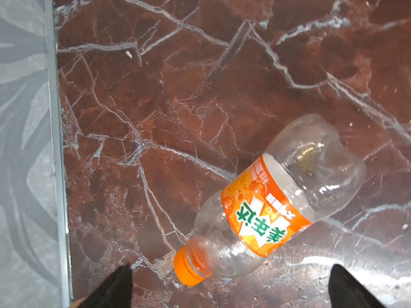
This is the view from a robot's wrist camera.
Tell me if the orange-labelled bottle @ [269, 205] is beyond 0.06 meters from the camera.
Yes.
